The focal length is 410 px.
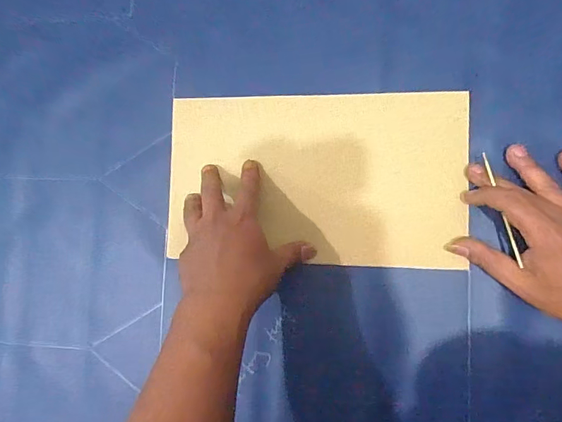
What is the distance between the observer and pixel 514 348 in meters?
0.378

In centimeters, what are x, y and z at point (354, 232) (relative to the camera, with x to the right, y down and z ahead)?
(7.2, 2.1, 40.5)

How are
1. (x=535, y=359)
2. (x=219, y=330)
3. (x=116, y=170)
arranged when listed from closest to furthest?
(x=219, y=330) < (x=535, y=359) < (x=116, y=170)

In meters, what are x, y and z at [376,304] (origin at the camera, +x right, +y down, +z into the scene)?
(0.092, 0.090, 0.397)

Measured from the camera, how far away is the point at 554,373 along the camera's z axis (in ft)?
1.220

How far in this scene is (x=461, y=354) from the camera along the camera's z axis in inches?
15.05

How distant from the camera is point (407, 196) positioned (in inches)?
15.86

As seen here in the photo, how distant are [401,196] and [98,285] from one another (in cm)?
33.5

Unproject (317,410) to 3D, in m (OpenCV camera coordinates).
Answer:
(0.035, 0.194, 0.401)

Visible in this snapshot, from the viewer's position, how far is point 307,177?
417mm

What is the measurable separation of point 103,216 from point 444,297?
35.8 cm

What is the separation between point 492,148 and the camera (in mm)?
398

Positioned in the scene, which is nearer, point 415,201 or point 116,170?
point 415,201

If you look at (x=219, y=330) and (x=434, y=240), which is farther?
(x=434, y=240)

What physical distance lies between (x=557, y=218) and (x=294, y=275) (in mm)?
230

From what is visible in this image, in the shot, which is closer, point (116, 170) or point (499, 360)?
point (499, 360)

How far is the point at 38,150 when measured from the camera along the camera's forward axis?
46.0cm

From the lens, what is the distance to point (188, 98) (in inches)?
17.18

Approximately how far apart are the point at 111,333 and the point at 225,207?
0.190 m

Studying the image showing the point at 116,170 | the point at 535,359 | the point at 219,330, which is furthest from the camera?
the point at 116,170

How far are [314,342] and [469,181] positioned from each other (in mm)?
214

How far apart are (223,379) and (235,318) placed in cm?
4.0

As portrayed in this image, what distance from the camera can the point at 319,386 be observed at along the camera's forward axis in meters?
0.403
